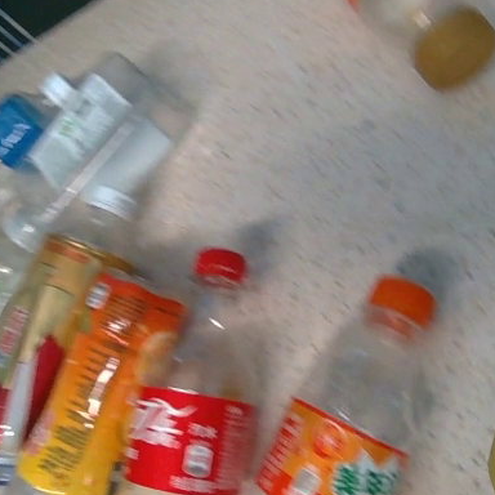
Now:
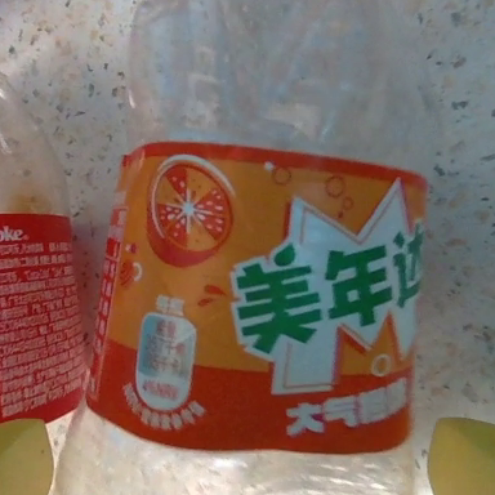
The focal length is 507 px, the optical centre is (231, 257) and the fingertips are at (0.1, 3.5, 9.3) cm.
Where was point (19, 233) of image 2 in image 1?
[240, 411]
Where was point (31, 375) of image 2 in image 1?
[229, 474]
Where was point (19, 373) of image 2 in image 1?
[226, 471]
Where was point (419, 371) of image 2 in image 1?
out of view
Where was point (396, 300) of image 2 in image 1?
[385, 494]
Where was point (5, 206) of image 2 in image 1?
[238, 398]
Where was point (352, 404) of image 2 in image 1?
out of view
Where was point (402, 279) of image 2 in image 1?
[391, 488]
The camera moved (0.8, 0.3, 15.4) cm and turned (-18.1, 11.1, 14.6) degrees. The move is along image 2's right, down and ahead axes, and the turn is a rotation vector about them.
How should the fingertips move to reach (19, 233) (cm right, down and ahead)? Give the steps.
Match in image 1: (240, 411)
Lens distortion: small
With the camera's turn undone = (240, 411) rotated by (18.1, -11.1, -14.6) degrees = (160, 254)
Disparity in x = 160 - 19 = 141 px
Pixels from centre = 160 - 231 = -71 px
Depth = (focal length · move right - pixels from centre · move ahead) / disparity = (507 · 0.8 - (-71) · 15.4) / 141 = (405.6 - (-1093.4)) / 141 = 1499 / 141 = 10.6 cm
Right of the camera = (x - centre x) · depth / focal length = (19 - 231) · 10.6 / 507 = -4.4 cm
Down from the camera = (y - centre y) · depth / focal length = (233 - 257) · 10.6 / 507 = -0.5 cm
Offset = (right, down, depth) - fingertips = (-4.4, -0.5, 10.6) - (0.1, 3.5, 9.3) = (-4.5, -4.0, 1.3) cm
Between the fingers? no
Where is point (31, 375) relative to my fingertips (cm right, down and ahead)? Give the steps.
Match in image 1: (229, 474)
Lens distortion: small
With the camera's turn undone = (229, 474) rotated by (18.1, -11.1, -14.6) degrees = (166, 311)
Disparity in x = 166 - 31 = 135 px
Pixels from centre = 166 - 231 = -65 px
Depth = (focal length · move right - pixels from centre · move ahead) / disparity = (507 · 0.8 - (-65) · 15.4) / 135 = (405.6 - (-1001)) / 135 = 1406.6 / 135 = 10.4 cm
Right of the camera = (x - centre x) · depth / focal length = (31 - 231) · 10.4 / 507 = -4.1 cm
Down from the camera = (y - centre y) · depth / focal length = (375 - 257) · 10.4 / 507 = 2.4 cm
Offset = (right, down, depth) - fingertips = (-4.1, 2.4, 10.4) - (0.1, 3.5, 9.3) = (-4.2, -1.1, 1.1) cm
Between the fingers? maybe
